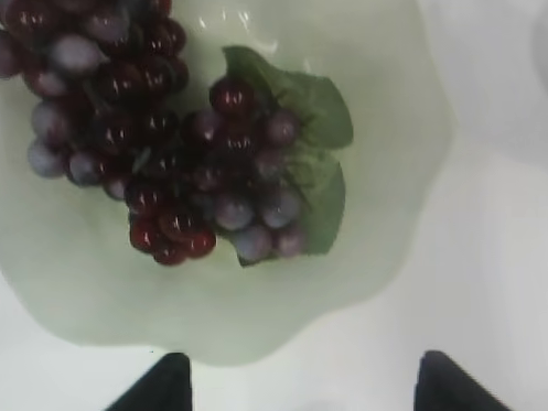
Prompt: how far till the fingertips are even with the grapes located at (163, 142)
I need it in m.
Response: 0.132 meters.

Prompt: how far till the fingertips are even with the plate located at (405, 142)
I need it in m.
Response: 0.166 meters.

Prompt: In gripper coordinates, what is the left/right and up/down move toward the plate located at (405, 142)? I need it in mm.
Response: The in-plane displacement from the gripper axis to the plate located at (405, 142) amounts to 51 millimeters to the right and 25 millimeters up.

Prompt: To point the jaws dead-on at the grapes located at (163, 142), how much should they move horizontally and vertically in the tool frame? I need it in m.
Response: You'd move 0.059 meters to the left and 0.031 meters up.

